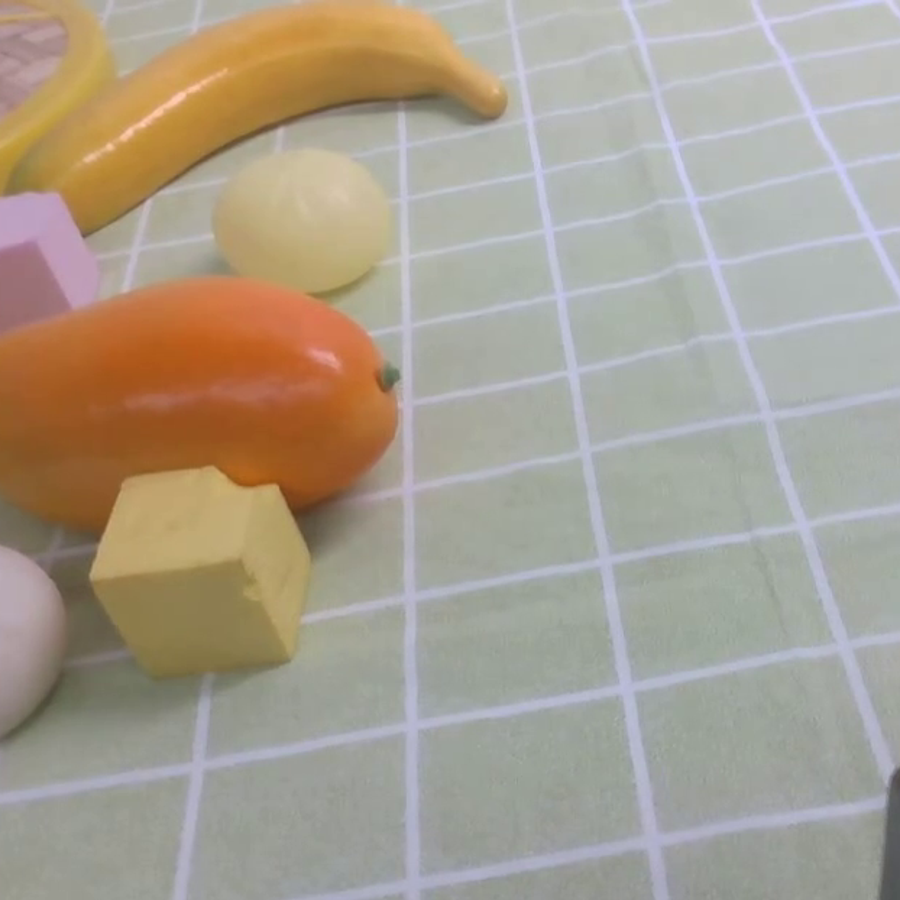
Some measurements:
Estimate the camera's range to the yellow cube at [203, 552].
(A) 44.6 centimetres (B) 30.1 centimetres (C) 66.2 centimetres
B
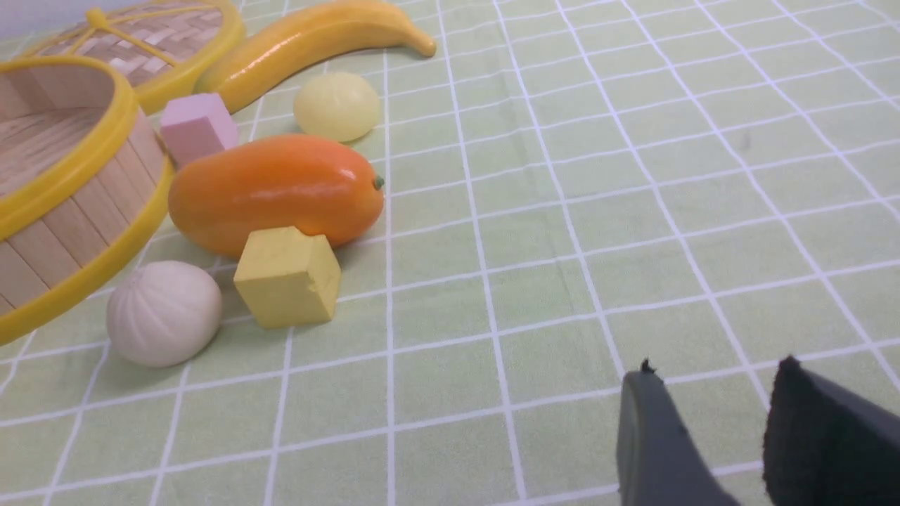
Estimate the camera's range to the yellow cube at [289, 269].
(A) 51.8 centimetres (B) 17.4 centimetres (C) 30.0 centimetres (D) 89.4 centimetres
C
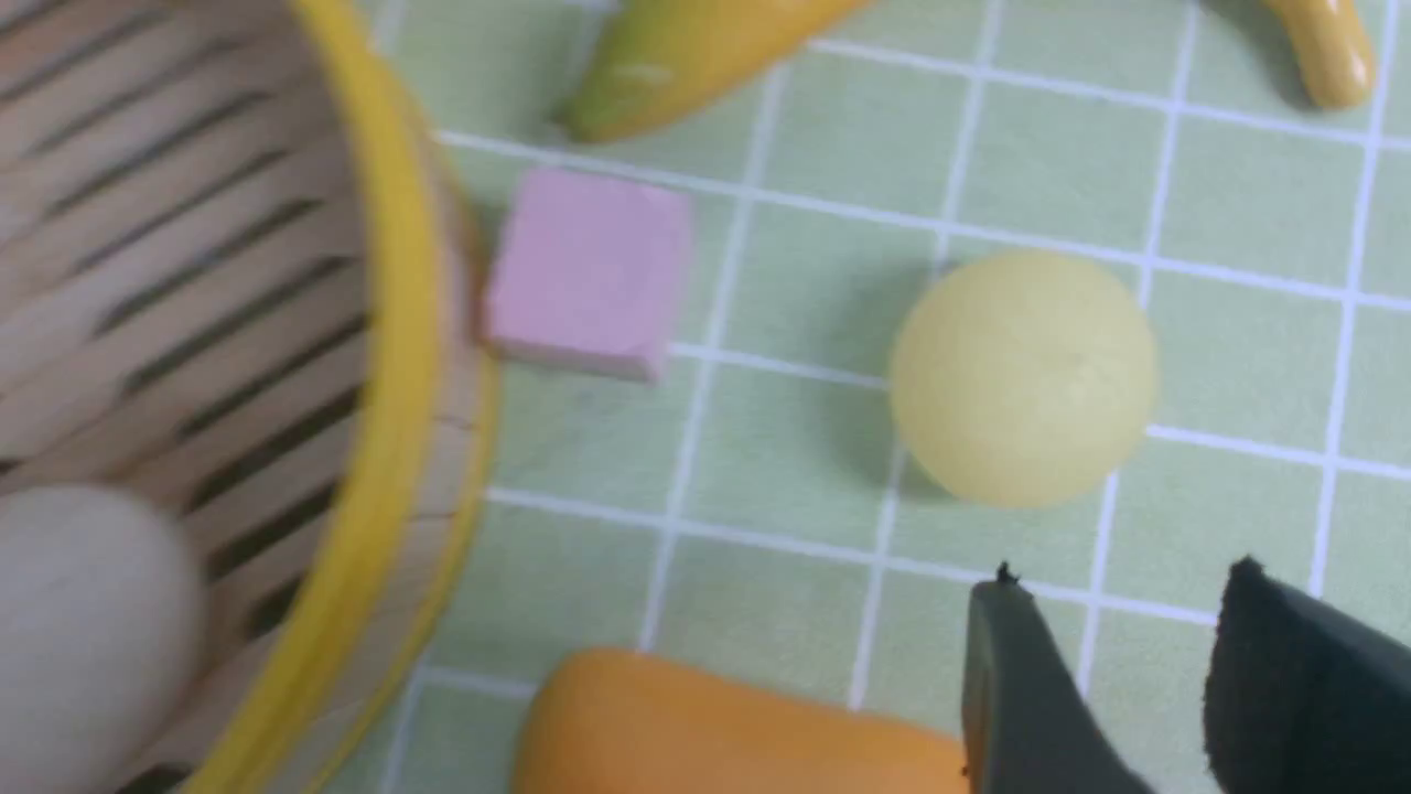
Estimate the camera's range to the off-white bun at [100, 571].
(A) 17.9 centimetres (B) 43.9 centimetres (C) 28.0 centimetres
A
